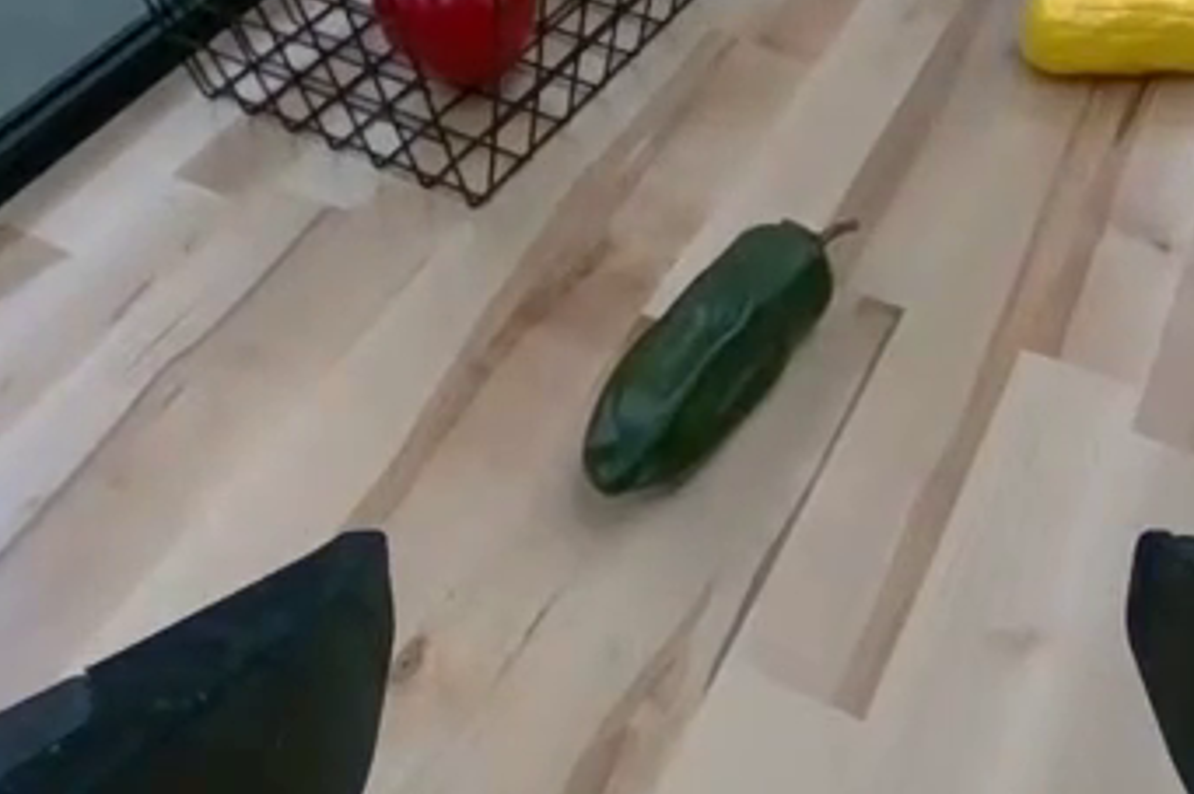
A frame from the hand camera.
(1) After swapping the yellow corn cob with the dark green cucumber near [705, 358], is the dark green cucumber on the left or right side of the yellow corn cob, as seen by the camera?
Solution: Right
(2) If you edit the photo so the dark green cucumber and the yellow corn cob trade places, would the dark green cucumber then be on the right or left of the yellow corn cob?
Solution: Right
(3) With y growing downward, would a filter keeping objects whose y is greater than the y of the dark green cucumber keep the yellow corn cob?
Solution: No
